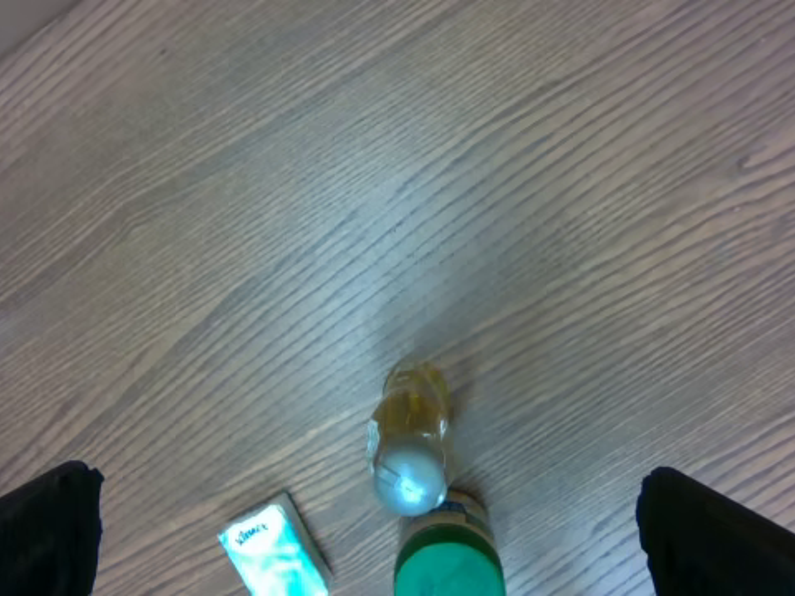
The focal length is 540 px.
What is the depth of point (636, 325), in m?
0.378
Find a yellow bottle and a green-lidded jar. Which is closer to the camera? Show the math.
Yellow bottle: at (411, 416), depth: about 27.1 cm
Green-lidded jar: at (448, 563), depth: about 30.8 cm
Compare the depths: 27.1 < 30.8
Closer to the camera: yellow bottle
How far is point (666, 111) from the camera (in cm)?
37.4
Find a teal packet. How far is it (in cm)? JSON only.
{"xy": [267, 543], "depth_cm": 37.7}
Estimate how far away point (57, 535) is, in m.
0.080
